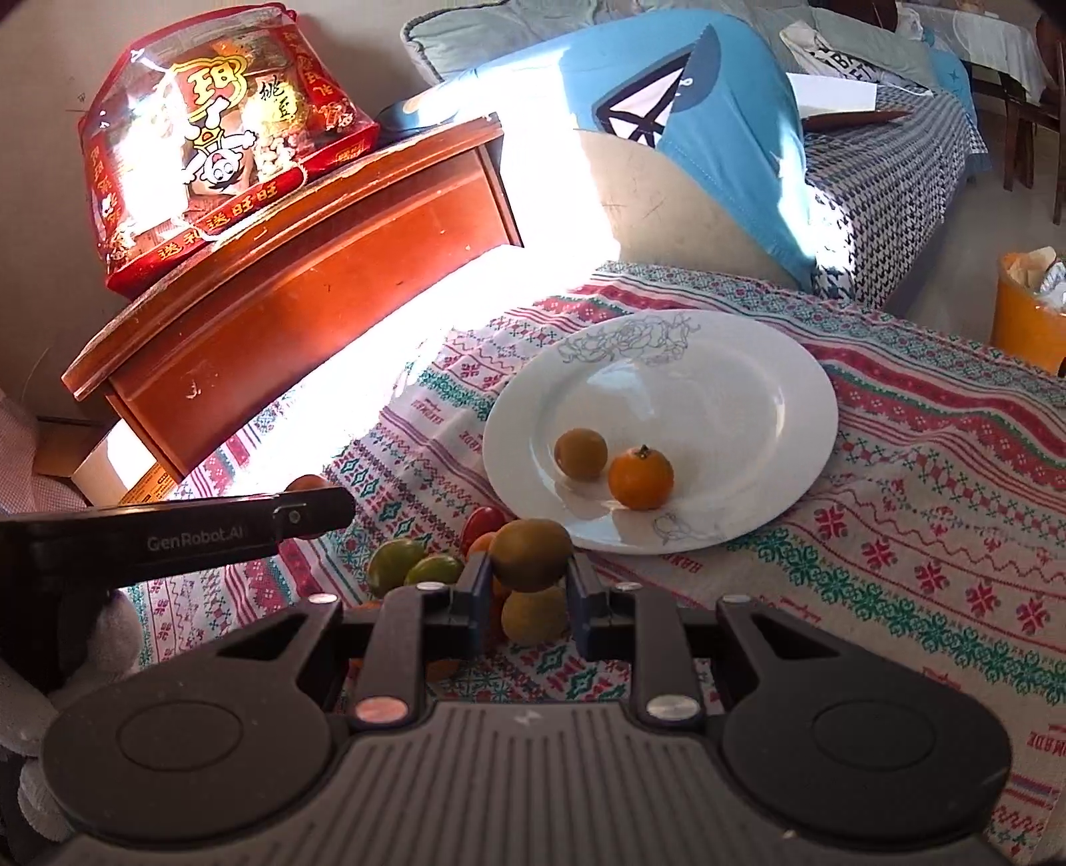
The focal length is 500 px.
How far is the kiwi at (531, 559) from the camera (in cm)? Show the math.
True span ~ 2.2 cm
Edges: (531, 519), (531, 592)
Span in the image = 592 - 519 = 73 px
Depth = focal length * true span / span in the image = 500 * 2.2 / 73 = 15.1 cm
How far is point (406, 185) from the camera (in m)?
0.426
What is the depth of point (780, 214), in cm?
30.0
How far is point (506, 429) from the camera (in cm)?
29.6
